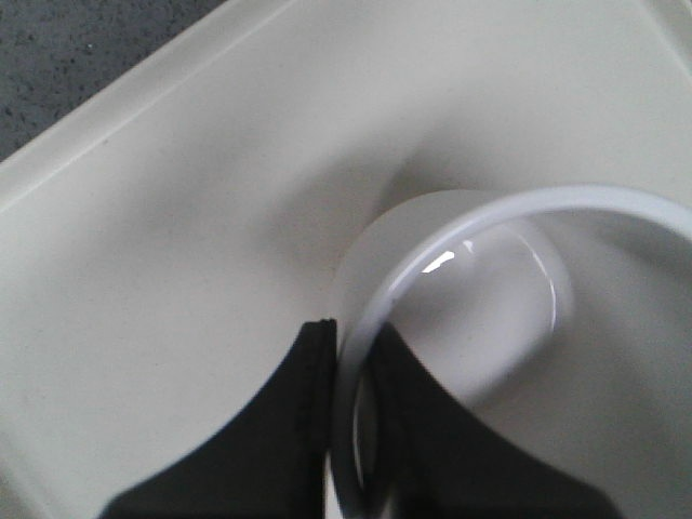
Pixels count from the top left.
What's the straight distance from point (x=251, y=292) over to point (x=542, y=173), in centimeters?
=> The distance is about 12 centimeters.
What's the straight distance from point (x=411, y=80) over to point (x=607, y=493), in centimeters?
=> The distance is about 15 centimeters.
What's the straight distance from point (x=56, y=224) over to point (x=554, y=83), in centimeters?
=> The distance is about 19 centimeters.
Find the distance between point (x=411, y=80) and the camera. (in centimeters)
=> Point (x=411, y=80) sits about 20 centimeters away.
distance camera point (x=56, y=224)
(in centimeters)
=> Roughly 19 centimeters from the viewpoint.
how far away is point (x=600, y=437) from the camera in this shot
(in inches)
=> It's 6 inches away.
